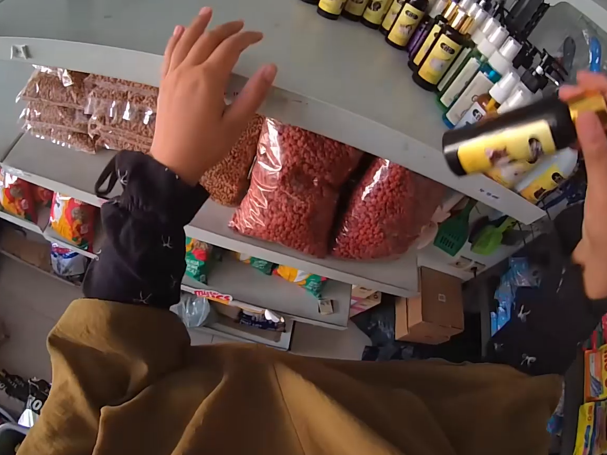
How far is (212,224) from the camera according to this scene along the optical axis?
521 millimetres

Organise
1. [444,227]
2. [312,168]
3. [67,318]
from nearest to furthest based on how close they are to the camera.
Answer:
[67,318] → [312,168] → [444,227]

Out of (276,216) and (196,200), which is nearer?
(196,200)

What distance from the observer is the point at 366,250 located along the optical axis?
549mm

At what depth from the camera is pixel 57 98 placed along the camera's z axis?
395 mm

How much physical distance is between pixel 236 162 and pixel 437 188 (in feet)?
1.10

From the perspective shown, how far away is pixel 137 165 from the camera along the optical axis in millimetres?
223

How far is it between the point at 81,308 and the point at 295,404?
0.21 metres

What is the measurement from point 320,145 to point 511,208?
0.924ft

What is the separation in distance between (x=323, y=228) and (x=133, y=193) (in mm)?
349

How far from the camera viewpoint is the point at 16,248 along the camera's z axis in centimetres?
94.0

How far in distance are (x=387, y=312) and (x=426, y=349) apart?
0.844 feet

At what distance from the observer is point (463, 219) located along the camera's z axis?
3.060 ft

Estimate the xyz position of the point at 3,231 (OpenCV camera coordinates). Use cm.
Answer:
(-121.8, 2.7, 90.4)

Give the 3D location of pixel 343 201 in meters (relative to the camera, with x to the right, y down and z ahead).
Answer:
(0.064, -0.042, 0.525)

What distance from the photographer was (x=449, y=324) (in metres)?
1.27

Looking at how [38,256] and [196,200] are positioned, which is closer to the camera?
[196,200]

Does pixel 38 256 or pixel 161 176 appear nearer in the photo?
pixel 161 176

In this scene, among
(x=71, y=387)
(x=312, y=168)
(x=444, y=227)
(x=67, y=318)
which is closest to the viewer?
(x=71, y=387)

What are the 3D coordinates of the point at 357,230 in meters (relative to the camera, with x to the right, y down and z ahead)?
(0.089, 0.005, 0.528)

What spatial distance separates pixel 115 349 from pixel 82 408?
0.210 feet

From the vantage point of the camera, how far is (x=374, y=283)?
0.62 metres

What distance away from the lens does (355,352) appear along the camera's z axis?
57.70 inches
